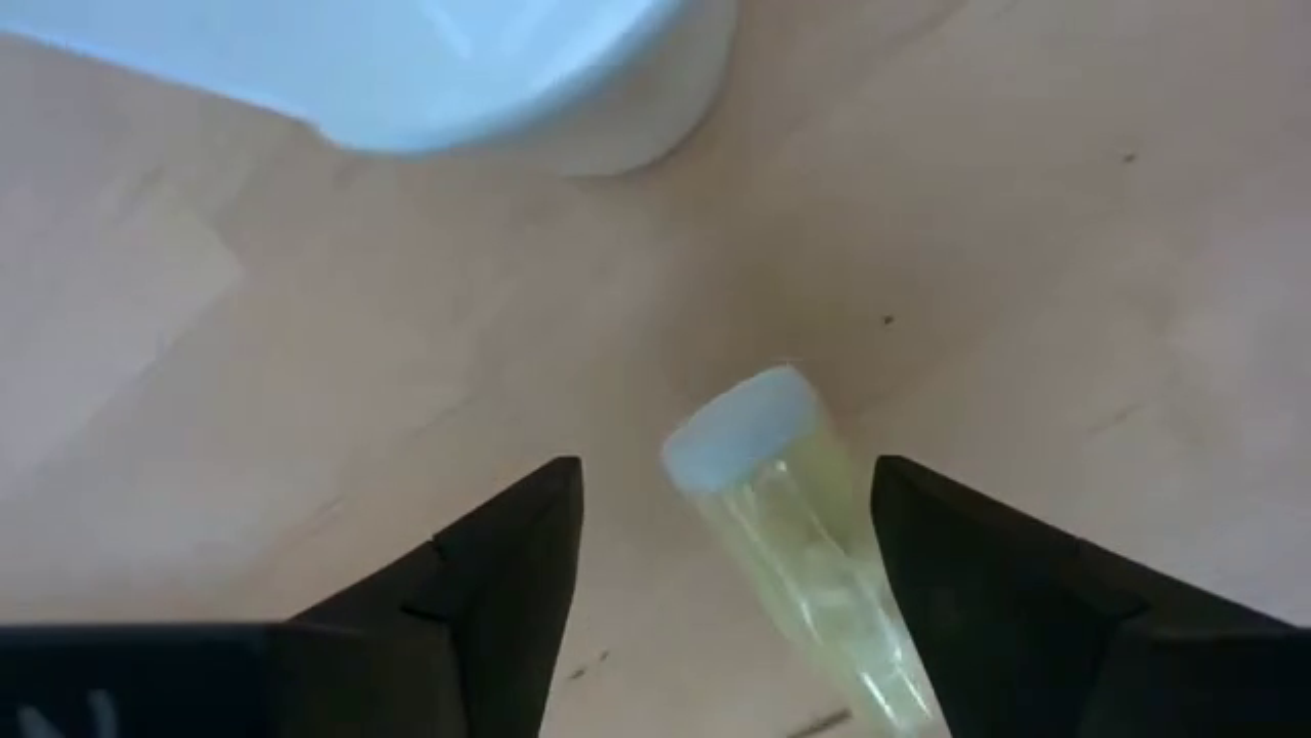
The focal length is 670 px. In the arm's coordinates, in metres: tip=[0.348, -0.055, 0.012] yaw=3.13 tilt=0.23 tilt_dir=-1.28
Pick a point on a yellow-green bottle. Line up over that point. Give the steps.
Yellow-green bottle: at (758, 464)
Where the gripper would land: (722, 475)
Gap right in the picture: about 0.006 m
Gap up in the picture: about 0.002 m
Picture right, in the arm's axes = (cos(yaw), sin(yaw)) = (cos(3.13), sin(3.13)) = (-1.000, 0.012)
Picture up, in the arm's axes = (-sin(yaw), cos(yaw)) = (-0.012, -1.000)
Move = gap right * picture right + gap up * picture up = 0.006 * (-1.000, 0.012) + 0.002 * (-0.012, -1.000) = (-0.006, -0.002) m
Goal = tip + move = (0.348, -0.055) + (-0.006, -0.002) = (0.342, -0.057) m
Distance to move = sqrt((-0.006)^2 + (-0.002)^2) = 0.006 m
Lined up already (within 0.02 m)? 0.006 < 0.02, so yes
